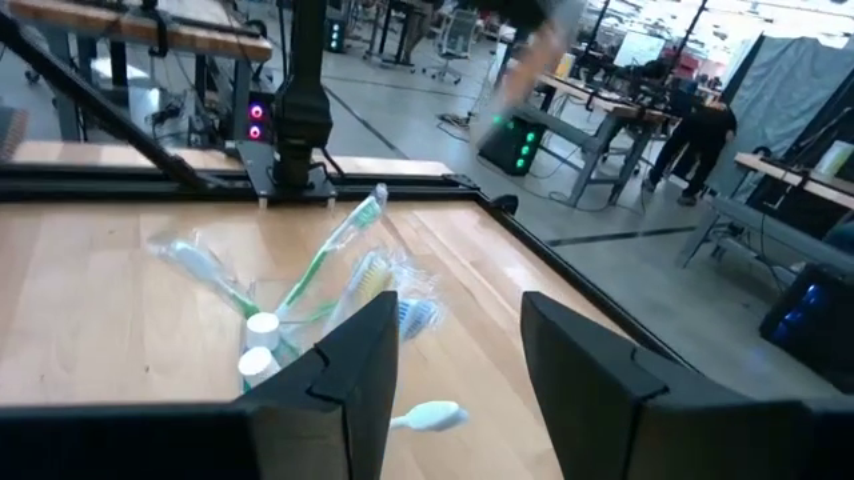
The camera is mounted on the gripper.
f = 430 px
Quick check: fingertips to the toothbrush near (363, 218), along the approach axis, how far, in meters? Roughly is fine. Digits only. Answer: 0.26
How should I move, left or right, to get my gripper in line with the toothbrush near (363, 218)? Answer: left
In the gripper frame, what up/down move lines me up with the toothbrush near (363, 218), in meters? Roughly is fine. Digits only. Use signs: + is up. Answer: -0.06
